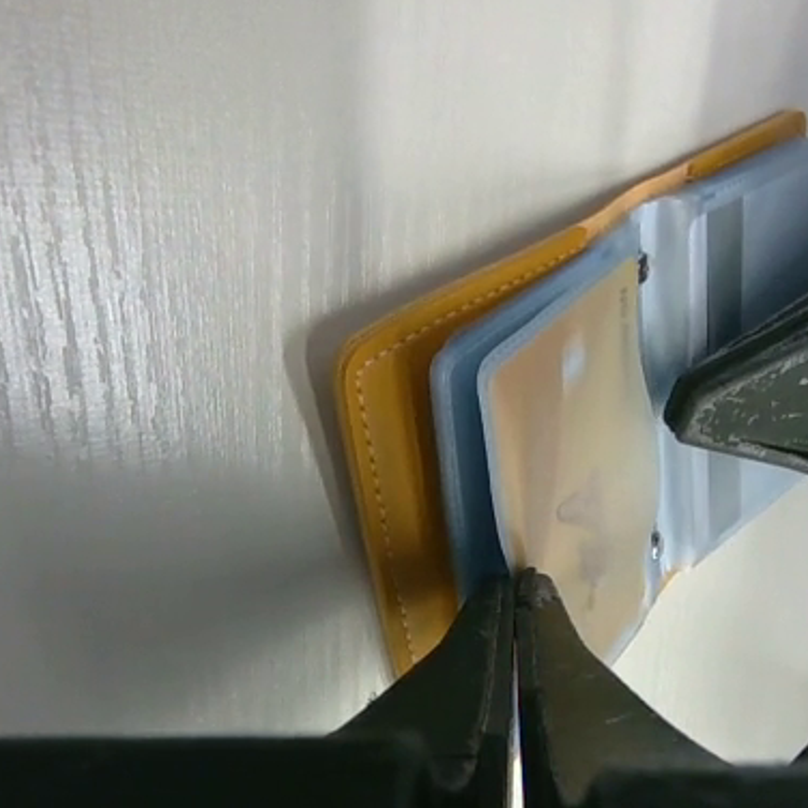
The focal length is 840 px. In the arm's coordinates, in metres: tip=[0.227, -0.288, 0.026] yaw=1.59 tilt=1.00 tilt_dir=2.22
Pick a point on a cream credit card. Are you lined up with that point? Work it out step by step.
Cream credit card: pixel (568, 456)
Going straight down, the gripper lands at: (454, 571)
Gap right in the image ~ 0.017 m
Gap up in the image ~ 0.021 m
Image right, in the arm's axes = (cos(yaw), sin(yaw)) = (cos(1.59), sin(1.59)) = (-0.019, 1.000)
Image up, in the arm's axes = (-sin(yaw), cos(yaw)) = (-1.000, -0.019)
Move = gap right * image right + gap up * image up = 0.017 * (-0.019, 1.000) + 0.021 * (-1.000, -0.019) = (-0.021, 0.017) m
New position = tip + move = (0.227, -0.288) + (-0.021, 0.017) = (0.206, -0.271) m
Distance to move = sqrt((-0.021)**2 + 0.017**2) = 0.027 m
Lined up (within 0.02 m)? 0.027 >= 0.02, so no
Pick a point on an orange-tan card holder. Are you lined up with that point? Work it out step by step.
Orange-tan card holder: pixel (390, 456)
Going straight down, the gripper lands at: (454, 571)
Gap right in the image ~ -0.018 m
Gap up in the image ~ 0.028 m
Image right, in the arm's axes = (cos(yaw), sin(yaw)) = (cos(1.59), sin(1.59)) = (-0.019, 1.000)
Image up, in the arm's axes = (-sin(yaw), cos(yaw)) = (-1.000, -0.019)
Move = gap right * image right + gap up * image up = -0.018 * (-0.019, 1.000) + 0.028 * (-1.000, -0.019) = (-0.028, -0.019) m
New position = tip + move = (0.227, -0.288) + (-0.028, -0.019) = (0.199, -0.307) m
Distance to move = sqrt((-0.028)**2 + (-0.019)**2) = 0.034 m
Lined up (within 0.02 m)? 0.034 >= 0.02, so no
